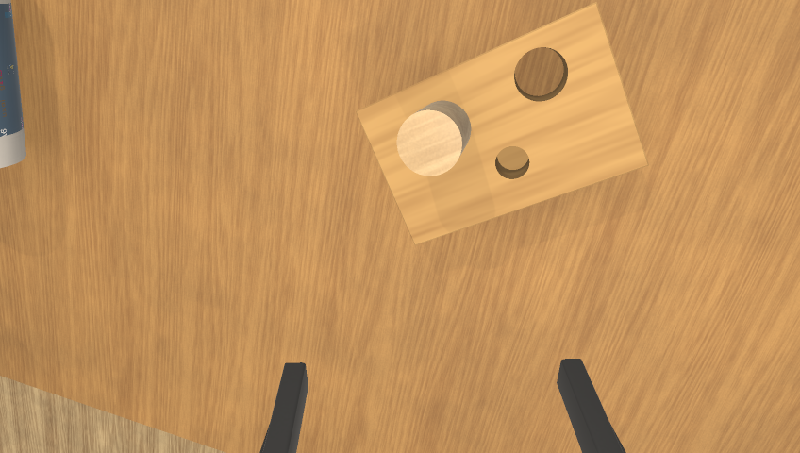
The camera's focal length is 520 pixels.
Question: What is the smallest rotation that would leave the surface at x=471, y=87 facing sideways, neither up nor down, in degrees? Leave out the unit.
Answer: 90

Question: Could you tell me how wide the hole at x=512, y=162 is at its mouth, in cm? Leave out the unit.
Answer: 1.3

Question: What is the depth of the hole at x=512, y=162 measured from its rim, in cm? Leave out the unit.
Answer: 1.6

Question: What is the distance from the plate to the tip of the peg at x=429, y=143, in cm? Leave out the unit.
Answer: 3.2

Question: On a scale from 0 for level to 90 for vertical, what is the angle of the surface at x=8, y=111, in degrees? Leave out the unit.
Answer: 76

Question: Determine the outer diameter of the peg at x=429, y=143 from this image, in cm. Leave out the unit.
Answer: 2.2

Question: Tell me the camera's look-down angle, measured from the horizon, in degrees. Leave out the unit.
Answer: 67

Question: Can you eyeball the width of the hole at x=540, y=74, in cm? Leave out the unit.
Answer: 1.9

